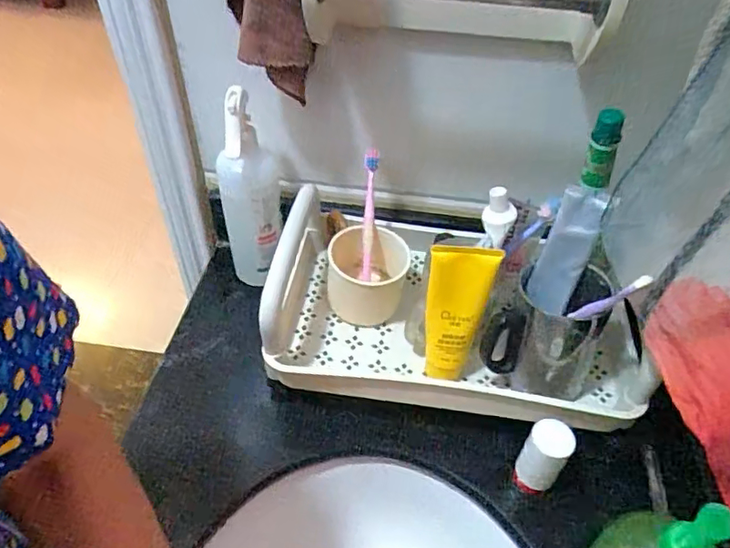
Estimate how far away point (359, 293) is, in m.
0.571
